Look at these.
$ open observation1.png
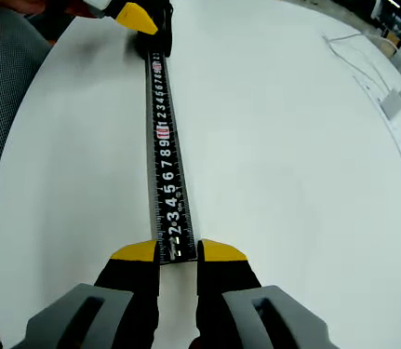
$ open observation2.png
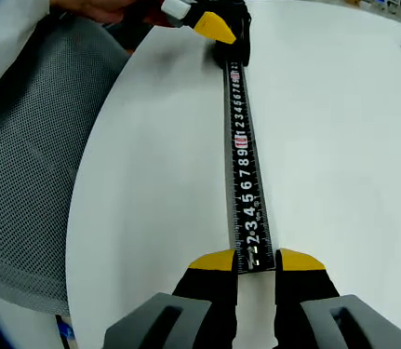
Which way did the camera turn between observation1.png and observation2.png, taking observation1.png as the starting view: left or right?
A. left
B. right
A.
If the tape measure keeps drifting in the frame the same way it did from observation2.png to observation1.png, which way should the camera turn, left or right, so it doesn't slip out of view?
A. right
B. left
B.
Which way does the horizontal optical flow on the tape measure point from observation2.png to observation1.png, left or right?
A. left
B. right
A.
